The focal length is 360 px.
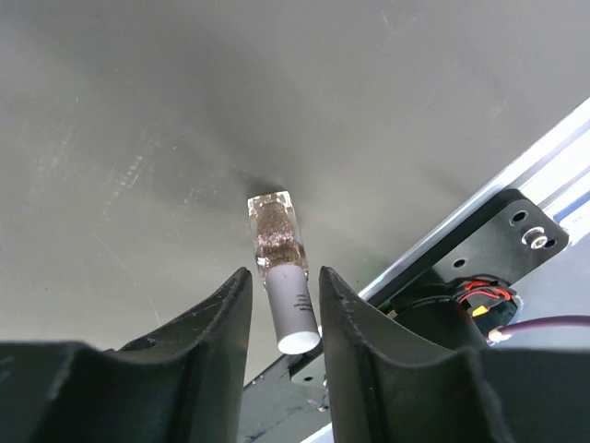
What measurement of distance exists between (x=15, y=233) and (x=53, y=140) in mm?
53

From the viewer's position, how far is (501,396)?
0.102 feet

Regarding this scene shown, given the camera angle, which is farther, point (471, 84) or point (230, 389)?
point (471, 84)

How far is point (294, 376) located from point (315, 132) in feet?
0.629

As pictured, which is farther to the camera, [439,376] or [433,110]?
[433,110]

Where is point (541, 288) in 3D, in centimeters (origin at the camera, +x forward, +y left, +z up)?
(26.4, -18.2, -4.7)

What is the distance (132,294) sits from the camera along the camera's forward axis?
0.637 ft

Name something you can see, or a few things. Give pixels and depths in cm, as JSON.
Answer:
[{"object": "small bottle", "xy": [275, 230], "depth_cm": 14.8}]

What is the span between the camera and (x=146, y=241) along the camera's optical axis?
172mm

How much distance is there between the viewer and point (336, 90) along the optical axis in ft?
0.461

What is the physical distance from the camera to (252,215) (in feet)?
0.521

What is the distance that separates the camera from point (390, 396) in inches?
1.95

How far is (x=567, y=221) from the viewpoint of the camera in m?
0.213

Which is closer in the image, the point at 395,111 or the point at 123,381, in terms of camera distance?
the point at 123,381

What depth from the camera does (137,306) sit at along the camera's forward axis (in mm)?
201

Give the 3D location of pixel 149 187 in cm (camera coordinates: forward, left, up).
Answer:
(15.4, 6.2, 1.6)

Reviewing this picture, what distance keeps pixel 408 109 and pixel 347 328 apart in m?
0.104

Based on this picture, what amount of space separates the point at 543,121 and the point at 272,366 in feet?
0.748
